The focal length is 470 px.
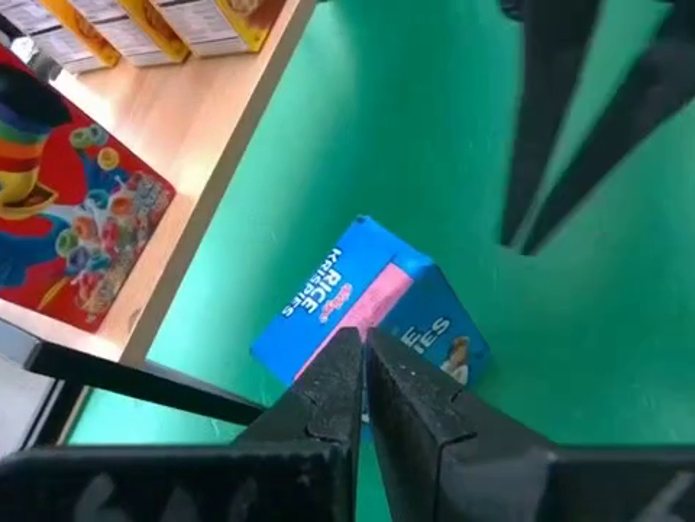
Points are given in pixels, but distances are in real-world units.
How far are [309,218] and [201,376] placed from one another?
144mm

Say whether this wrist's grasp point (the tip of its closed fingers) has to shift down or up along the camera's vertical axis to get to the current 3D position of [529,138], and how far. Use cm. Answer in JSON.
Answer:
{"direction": "up", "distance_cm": 5.2}

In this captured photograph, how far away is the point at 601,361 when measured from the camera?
0.25 metres

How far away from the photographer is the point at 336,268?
0.18m

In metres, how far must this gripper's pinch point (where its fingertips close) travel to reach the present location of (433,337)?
0.10

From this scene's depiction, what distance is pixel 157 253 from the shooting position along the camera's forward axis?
0.20m

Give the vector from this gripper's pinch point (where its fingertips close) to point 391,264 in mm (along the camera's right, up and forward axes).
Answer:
(12, 19, 63)

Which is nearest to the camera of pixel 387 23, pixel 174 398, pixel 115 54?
pixel 174 398

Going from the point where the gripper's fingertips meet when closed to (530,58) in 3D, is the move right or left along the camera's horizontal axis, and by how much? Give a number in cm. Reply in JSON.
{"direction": "right", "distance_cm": 4.2}

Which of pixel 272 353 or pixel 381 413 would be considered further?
pixel 272 353

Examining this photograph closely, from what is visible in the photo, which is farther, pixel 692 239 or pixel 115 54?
pixel 115 54

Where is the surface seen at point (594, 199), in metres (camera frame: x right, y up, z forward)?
(0.145, 0.036, 0.285)

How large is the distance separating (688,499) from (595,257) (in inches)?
10.20

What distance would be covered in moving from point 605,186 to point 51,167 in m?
0.29

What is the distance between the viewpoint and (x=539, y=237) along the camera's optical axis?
0.427 feet

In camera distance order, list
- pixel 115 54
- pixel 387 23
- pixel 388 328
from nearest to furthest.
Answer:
pixel 388 328 → pixel 115 54 → pixel 387 23

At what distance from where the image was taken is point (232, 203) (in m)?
0.41

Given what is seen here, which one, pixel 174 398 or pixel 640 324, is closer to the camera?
pixel 174 398

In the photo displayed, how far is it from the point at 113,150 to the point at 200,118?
0.06 metres

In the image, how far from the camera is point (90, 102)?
0.28 m

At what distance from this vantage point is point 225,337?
0.35 meters

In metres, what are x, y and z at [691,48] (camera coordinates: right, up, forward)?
(0.073, 0.045, 0.104)

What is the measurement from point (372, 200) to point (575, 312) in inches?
6.07

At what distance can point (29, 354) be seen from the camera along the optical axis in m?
0.15

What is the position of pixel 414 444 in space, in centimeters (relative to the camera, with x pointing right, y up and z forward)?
(1.0, -2.6, 6.8)

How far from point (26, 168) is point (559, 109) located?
0.17 metres

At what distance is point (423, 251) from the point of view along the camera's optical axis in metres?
0.32
